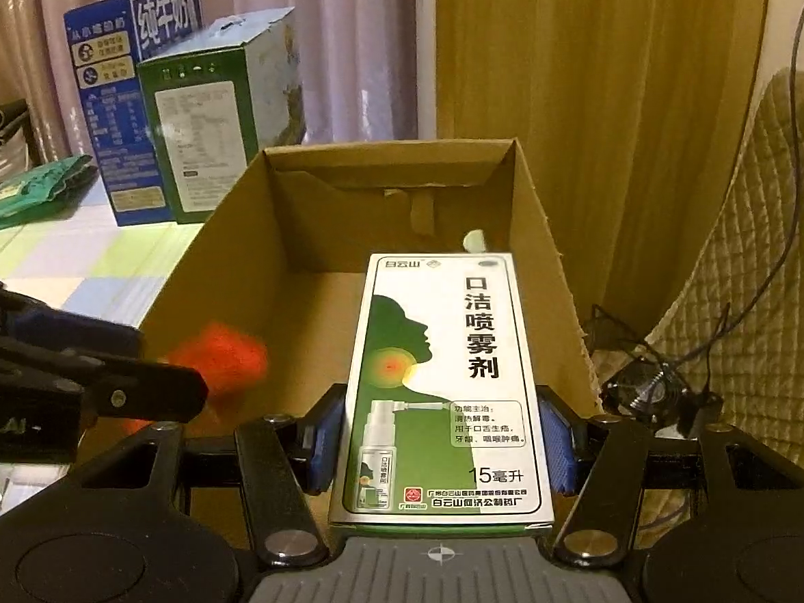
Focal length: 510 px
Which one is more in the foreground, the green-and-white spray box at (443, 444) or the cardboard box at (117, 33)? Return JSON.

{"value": "green-and-white spray box"}

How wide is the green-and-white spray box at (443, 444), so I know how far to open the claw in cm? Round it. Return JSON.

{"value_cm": 5}

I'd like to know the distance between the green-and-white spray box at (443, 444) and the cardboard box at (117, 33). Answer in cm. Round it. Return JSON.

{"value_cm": 54}

